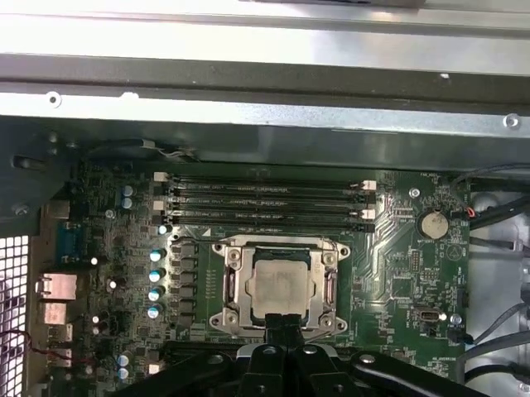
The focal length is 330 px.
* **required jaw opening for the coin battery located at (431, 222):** 2.2cm
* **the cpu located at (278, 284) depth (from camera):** 23.7cm
